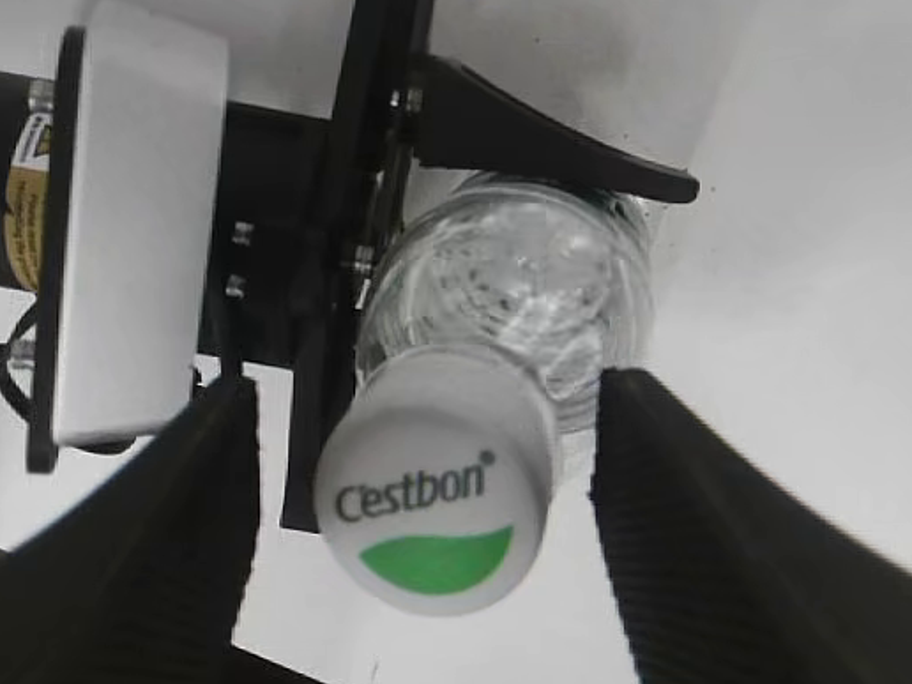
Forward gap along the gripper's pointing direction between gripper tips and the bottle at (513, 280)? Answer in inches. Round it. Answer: 2 in.
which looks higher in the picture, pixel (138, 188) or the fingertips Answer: Pixel (138, 188).
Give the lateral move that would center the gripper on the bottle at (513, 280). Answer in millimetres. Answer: Right: 17 mm.
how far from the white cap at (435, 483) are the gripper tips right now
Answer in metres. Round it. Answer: 0.01 m.
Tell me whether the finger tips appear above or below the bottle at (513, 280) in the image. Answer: Below.
